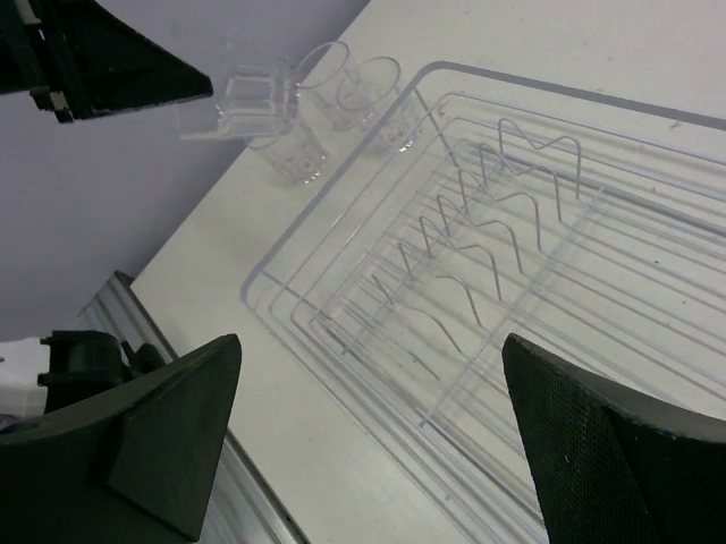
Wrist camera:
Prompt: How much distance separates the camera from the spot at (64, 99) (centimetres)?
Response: About 25.5 cm.

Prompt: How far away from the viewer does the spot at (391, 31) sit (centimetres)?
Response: About 69.6 cm.

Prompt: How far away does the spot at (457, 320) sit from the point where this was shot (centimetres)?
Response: About 42.9 cm.

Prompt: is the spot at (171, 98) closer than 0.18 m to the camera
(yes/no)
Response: No.

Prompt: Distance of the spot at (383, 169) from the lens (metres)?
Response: About 0.568 m.

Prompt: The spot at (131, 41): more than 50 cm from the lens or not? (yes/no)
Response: No.

